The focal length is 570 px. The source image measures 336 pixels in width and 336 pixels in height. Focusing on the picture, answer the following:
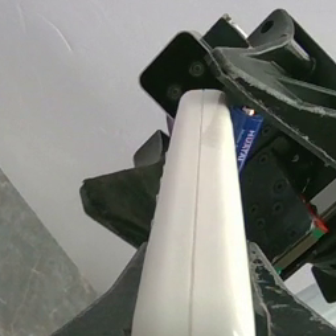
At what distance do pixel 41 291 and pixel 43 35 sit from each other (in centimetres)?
36.6

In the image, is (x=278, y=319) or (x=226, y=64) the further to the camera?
(x=226, y=64)

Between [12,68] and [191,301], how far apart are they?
2.648ft

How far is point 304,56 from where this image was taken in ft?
0.775

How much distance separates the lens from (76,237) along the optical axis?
87.1 cm

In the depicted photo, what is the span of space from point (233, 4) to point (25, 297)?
1.553ft

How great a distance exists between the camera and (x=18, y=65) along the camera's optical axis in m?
0.836

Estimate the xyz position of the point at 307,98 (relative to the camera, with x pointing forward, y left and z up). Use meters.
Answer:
(0.199, -0.049, 0.024)

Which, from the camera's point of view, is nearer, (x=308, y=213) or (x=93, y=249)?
(x=308, y=213)

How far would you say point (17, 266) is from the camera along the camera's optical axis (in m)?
0.671

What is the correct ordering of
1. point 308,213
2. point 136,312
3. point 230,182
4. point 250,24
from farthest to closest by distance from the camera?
1. point 250,24
2. point 308,213
3. point 230,182
4. point 136,312

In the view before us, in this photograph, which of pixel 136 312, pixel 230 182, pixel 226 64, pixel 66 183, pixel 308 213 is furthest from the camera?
pixel 66 183

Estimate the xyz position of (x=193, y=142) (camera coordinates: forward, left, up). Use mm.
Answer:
(139, -6, 6)

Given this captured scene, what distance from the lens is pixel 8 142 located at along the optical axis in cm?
85.3

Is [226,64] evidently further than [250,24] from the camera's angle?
No

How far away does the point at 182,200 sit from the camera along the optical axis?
0.359ft

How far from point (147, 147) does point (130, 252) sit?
23.16 inches

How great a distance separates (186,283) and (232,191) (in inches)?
1.45

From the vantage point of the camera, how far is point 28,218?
0.776 metres

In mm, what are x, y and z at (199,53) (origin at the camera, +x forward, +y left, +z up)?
(314, -18, 63)

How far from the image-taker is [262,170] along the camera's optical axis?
0.804ft

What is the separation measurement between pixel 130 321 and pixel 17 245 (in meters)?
0.636

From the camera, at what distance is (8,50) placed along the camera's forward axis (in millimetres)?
835
